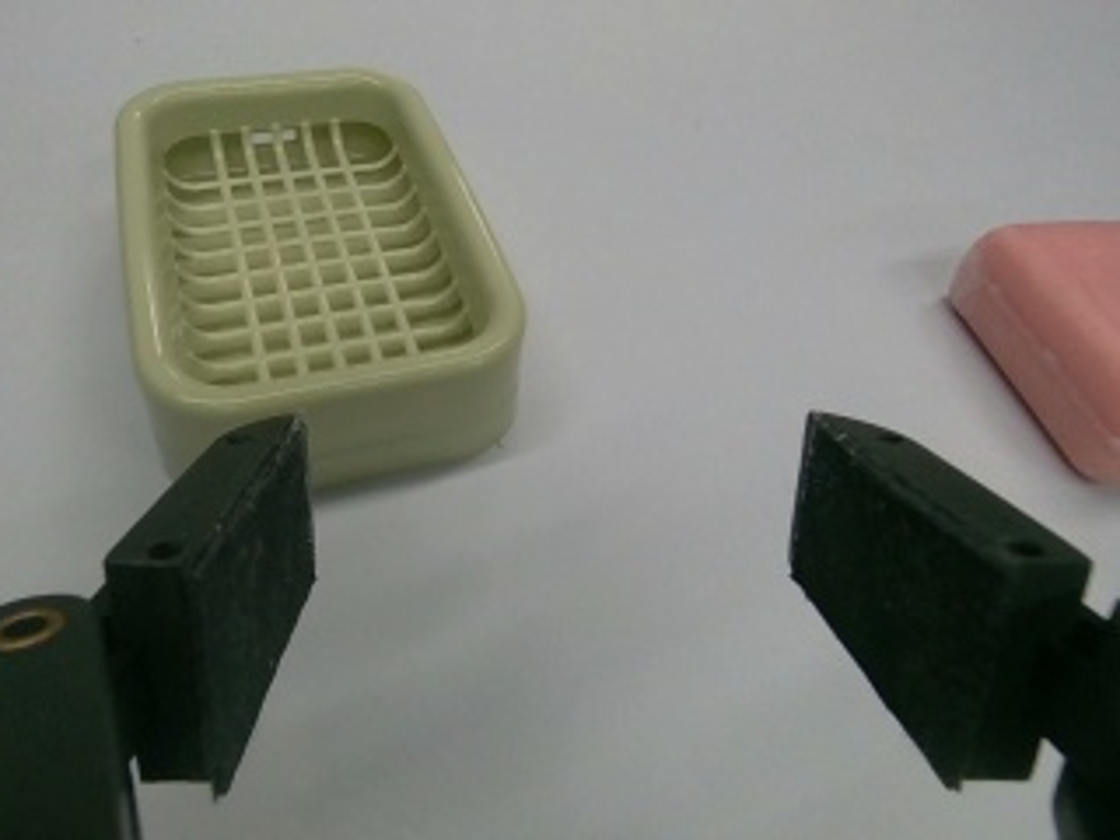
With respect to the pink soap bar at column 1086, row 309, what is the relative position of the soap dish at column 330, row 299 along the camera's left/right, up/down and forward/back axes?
left 195 mm, then up 2 mm, then back 3 mm
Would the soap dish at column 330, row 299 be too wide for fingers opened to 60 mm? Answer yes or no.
yes
